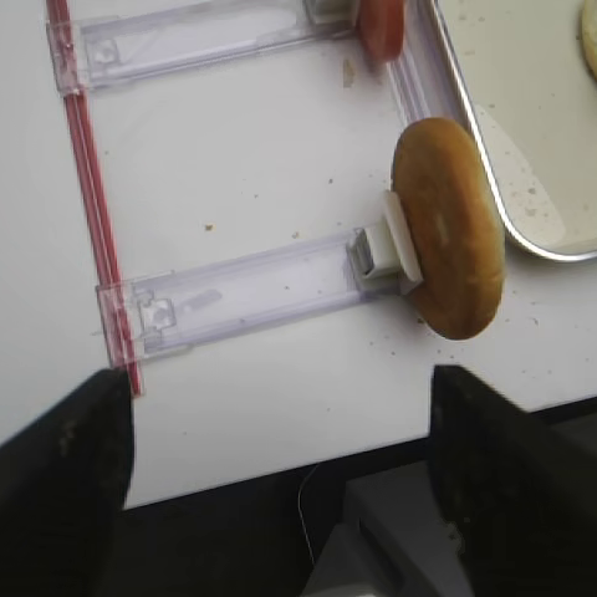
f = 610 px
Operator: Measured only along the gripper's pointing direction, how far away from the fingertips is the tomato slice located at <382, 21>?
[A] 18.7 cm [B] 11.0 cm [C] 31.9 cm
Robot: [A] 18.7 cm
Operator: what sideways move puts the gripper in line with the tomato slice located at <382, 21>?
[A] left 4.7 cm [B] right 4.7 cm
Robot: [B] right 4.7 cm
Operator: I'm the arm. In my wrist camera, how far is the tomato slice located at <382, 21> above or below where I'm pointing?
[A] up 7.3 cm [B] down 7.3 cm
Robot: [A] up 7.3 cm
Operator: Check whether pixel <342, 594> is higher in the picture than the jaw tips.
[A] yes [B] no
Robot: [B] no
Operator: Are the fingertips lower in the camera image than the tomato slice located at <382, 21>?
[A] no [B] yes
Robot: [B] yes
